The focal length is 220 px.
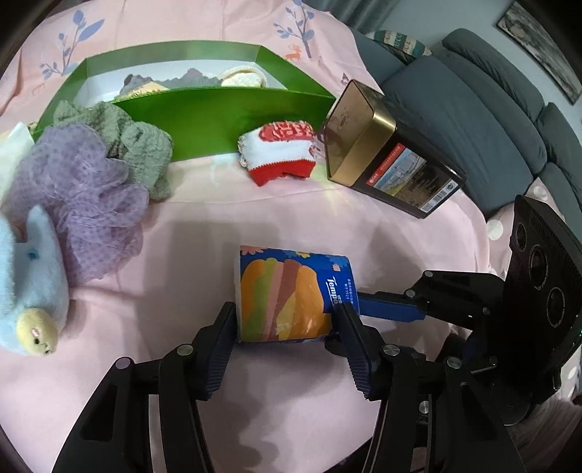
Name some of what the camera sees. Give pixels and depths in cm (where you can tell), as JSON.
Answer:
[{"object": "blue plush toy", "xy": [29, 284]}, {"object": "green cloth", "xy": [142, 146], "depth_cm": 9.7}, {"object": "grey sofa", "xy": [491, 120]}, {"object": "blue Tempo tissue pack", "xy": [291, 295], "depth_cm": 11.3}, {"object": "purple mesh puff", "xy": [80, 197]}, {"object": "red-and-white sock", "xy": [280, 153], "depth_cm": 17.4}]

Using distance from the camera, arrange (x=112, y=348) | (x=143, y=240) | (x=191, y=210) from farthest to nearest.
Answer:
1. (x=191, y=210)
2. (x=143, y=240)
3. (x=112, y=348)

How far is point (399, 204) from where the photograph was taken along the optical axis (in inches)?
9.26

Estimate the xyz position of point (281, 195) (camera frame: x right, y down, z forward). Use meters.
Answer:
(-0.006, -0.045, 0.190)

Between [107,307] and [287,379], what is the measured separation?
116mm

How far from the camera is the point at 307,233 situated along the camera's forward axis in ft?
0.588

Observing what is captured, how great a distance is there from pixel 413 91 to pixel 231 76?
2.492 feet

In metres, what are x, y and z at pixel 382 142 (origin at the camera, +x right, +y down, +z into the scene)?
(0.084, -0.095, 0.172)

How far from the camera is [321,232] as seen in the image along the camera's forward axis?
186 mm

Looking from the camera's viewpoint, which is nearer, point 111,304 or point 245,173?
point 111,304

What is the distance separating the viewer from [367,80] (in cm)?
49.8

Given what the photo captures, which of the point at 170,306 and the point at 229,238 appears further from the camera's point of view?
the point at 229,238

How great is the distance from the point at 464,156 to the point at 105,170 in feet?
2.793

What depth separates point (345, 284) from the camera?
0.130 metres

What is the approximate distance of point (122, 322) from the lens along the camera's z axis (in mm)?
97

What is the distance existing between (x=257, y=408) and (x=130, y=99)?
0.669 ft

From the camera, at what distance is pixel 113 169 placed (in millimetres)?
86

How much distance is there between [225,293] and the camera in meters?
0.132
